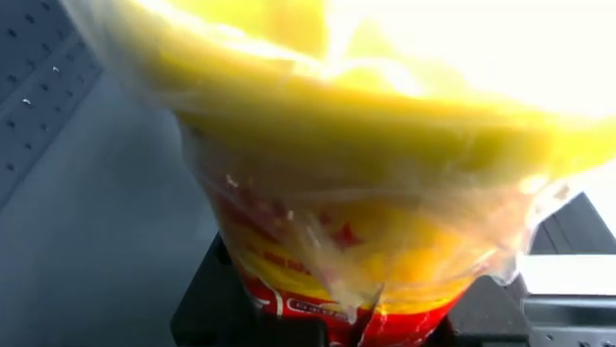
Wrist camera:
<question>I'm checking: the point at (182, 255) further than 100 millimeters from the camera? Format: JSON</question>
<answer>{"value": true}</answer>
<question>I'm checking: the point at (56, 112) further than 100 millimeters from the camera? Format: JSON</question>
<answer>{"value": true}</answer>
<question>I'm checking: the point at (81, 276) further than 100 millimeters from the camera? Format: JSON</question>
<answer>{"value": true}</answer>
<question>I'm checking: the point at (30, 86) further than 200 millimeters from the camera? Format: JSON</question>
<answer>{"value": true}</answer>
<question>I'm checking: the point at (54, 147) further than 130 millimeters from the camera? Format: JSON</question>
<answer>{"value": true}</answer>
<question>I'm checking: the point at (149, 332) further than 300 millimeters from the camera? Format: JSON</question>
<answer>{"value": false}</answer>
